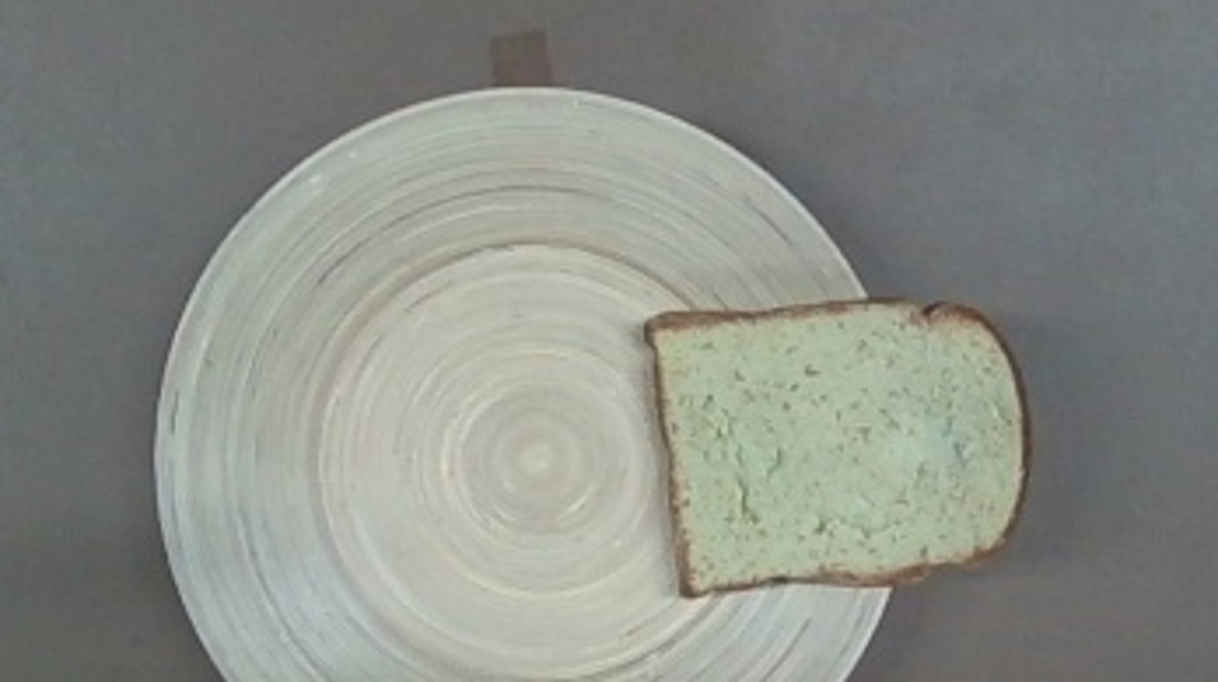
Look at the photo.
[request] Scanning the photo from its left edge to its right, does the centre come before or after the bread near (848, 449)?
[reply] before
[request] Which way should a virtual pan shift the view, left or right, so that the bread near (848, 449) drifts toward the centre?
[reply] right
